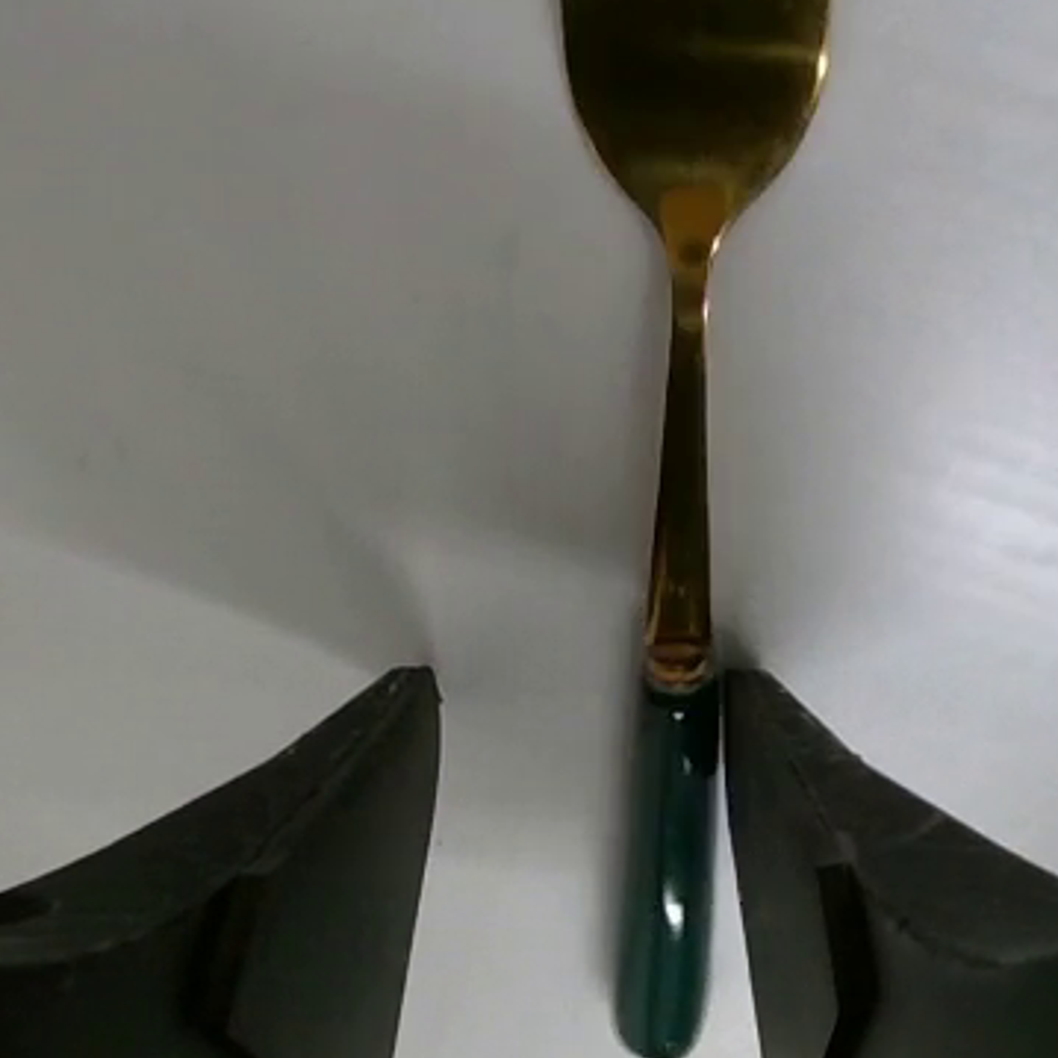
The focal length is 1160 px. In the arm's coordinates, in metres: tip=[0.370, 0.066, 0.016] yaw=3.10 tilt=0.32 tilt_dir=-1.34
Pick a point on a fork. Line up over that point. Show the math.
Fork: at (696, 63)
Spot straight below the gripper: (572, 685)
Gap right in the image ≈ 0.015 m
Gap up in the image ≈ 0.077 m
Image right, in the arm's axes = (cos(yaw), sin(yaw)) = (cos(3.10), sin(3.10)) = (-0.999, 0.042)
Image up, in the arm's axes = (-sin(yaw), cos(yaw)) = (-0.042, -0.999)
Move = gap right × image right + gap up × image up = 0.015 × (-0.999, 0.042) + 0.077 × (-0.042, -0.999) = (-0.018, -0.076) m
Goal = tip + move = (0.370, 0.066) + (-0.018, -0.076) = (0.352, -0.010) m
Distance to move = √((-0.018)² + (-0.076)²) = 0.078 m
Lined up to begin with (within 0.02 m)? 0.078 ≥ 0.02, so no
